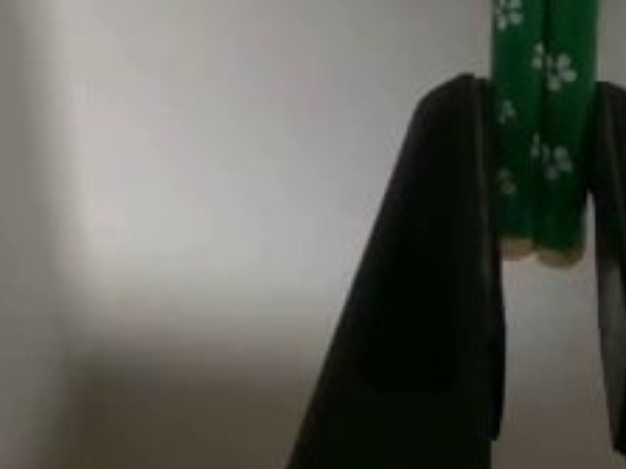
1. how far away is the point at (15, 251) from the camera in this shot
Use centimeters.
Approximately 18.3cm.
2. What depth would a depth sensor at the camera report for the point at (220, 456)? Use centimeters.
I'd estimate 22.9cm.
3. farther from camera: the point at (273, 49) than the point at (251, 282)?
no
